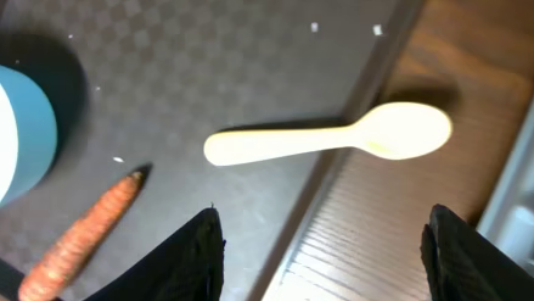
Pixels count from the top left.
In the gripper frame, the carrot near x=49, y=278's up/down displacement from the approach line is 16.2cm down.
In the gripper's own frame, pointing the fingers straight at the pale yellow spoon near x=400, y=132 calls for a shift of 5.1cm right and 5.3cm down.
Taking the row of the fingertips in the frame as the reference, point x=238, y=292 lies below it.
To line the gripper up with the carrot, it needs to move 19.1cm left.
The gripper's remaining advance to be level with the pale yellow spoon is 14.5cm.
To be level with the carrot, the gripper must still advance 12.5cm.
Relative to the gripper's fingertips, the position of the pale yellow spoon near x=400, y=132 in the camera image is higher.
